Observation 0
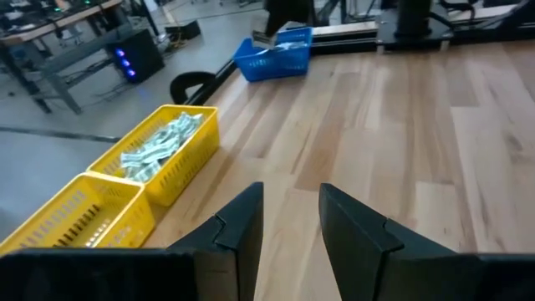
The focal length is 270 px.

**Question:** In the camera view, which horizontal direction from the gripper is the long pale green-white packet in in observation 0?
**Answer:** left

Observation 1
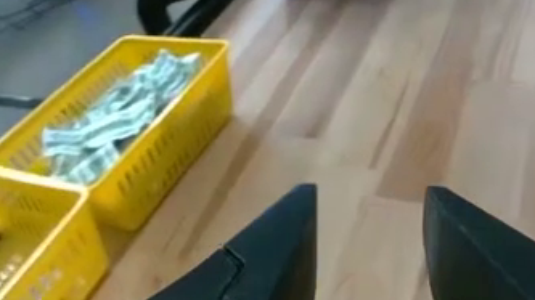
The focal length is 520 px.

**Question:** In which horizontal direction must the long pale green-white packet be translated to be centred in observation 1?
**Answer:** right

